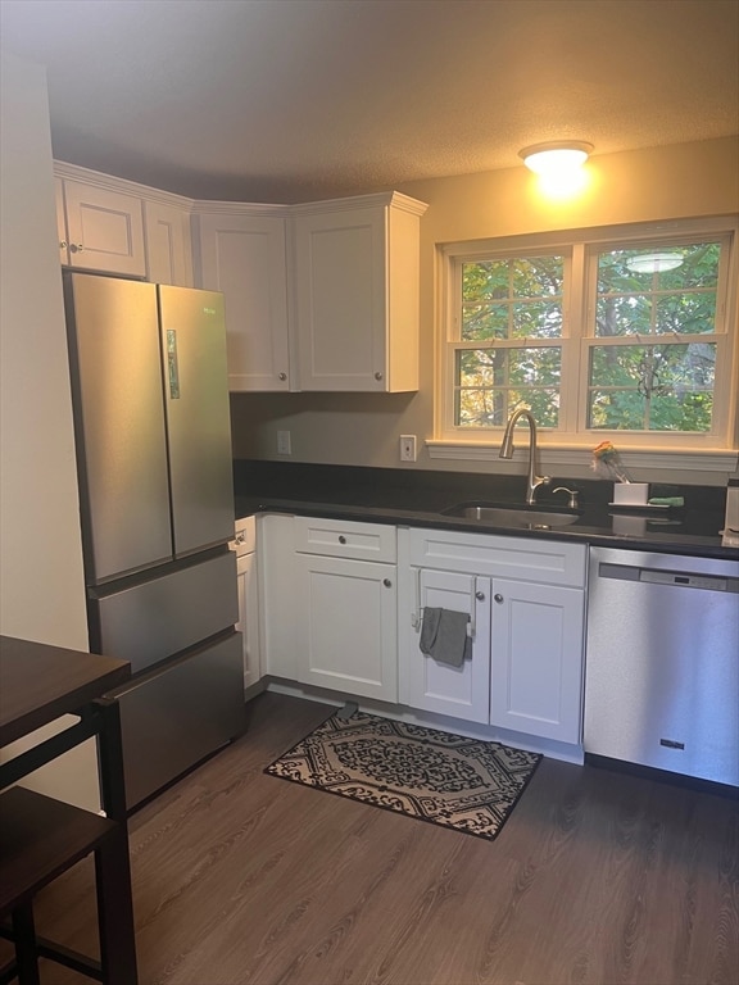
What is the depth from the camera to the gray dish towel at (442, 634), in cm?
280.7
